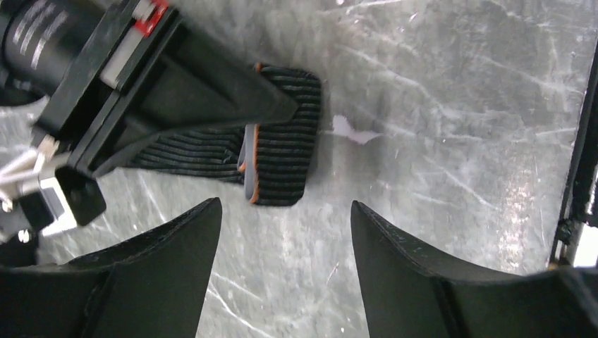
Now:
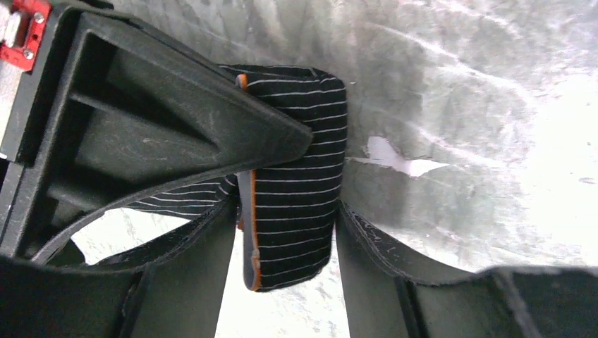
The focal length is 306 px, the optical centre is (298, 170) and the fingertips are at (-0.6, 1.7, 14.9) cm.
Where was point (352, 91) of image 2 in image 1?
[325, 85]
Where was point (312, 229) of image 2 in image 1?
[293, 168]
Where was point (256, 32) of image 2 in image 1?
[265, 46]
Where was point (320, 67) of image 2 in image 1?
[305, 69]
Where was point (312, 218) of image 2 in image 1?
[294, 160]
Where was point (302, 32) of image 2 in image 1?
[295, 48]
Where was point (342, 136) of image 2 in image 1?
[317, 110]
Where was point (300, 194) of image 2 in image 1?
[287, 143]
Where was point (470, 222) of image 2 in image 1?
[397, 175]
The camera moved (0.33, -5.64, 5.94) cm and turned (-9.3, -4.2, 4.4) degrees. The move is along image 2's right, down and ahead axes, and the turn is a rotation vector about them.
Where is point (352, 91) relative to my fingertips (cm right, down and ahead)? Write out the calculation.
Same point in image 1: (325, 85)
Lens distortion: small
Corrected for the turn = (325, 85) rotated by (9.3, 4.2, -4.4) degrees = (341, 25)
Shift in y = 25 − 91 = -66 px
Pixels from centre = 25 − 170 = -145 px
Depth = (focal length × move down − pixels from centre × move ahead) ÷ shift = (306 × (-5.64) − (-145) × 5.94) ÷ (-66) = (-1725.84 − (-861.3)) ÷ (-66) = -864.54 ÷ (-66) = 13.1 cm
Right of the camera = (x − centre x) × depth ÷ focal length = (352 − 298) × 13.1 ÷ 306 = 2.3 cm
Down from the camera = (y − centre y) × depth ÷ focal length = (91 − 170) × 13.1 ÷ 306 = -3.4 cm
Offset = (right, down, depth) − fingertips = (2.3, -3.4, 13.1) − (-0.6, 1.7, 14.9) = (2.9, -5.1, -1.8) cm
Between the fingers? no
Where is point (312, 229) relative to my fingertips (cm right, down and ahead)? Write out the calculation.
Same point in image 1: (293, 168)
Lens distortion: small
Corrected for the turn = (293, 168) rotated by (9.3, 4.2, -4.4) degrees = (313, 117)
Shift in y = 117 − 229 = -112 px
Pixels from centre = 117 − 170 = -53 px
Depth = (focal length × move down − pixels from centre × move ahead) ÷ shift = (306 × (-5.64) − (-53) × 5.94) ÷ (-112) = (-1725.84 − (-314.82)) ÷ (-112) = -1411.02 ÷ (-112) = 12.6 cm
Right of the camera = (x − centre x) × depth ÷ focal length = (312 − 298) × 12.6 ÷ 306 = 0.6 cm
Down from the camera = (y − centre y) × depth ÷ focal length = (229 − 170) × 12.6 ÷ 306 = 2.4 cm
Offset = (right, down, depth) − fingertips = (0.6, 2.4, 12.6) − (-0.6, 1.7, 14.9) = (1.2, 0.7, -2.3) cm
Between the fingers? maybe
